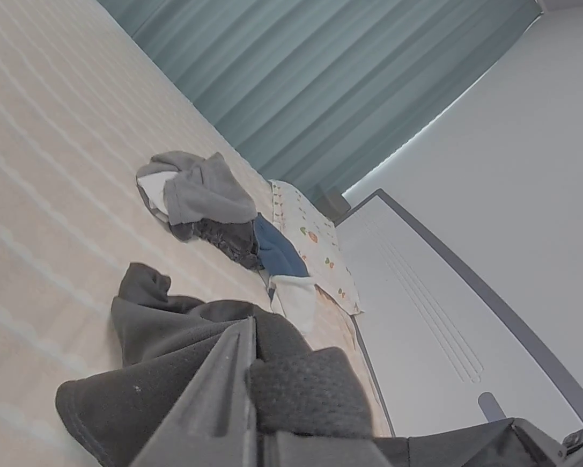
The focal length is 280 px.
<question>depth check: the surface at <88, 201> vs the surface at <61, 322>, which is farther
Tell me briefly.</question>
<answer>The surface at <88, 201> is farther.</answer>
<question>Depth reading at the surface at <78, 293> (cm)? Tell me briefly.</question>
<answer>Around 26 centimeters.</answer>
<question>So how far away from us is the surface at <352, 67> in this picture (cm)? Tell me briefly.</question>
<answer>The depth is 150 centimeters.</answer>
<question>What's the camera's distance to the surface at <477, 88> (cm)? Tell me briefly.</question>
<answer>Estimated at 151 centimeters.</answer>
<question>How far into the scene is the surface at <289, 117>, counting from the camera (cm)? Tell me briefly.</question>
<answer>Looks like 162 centimeters.</answer>
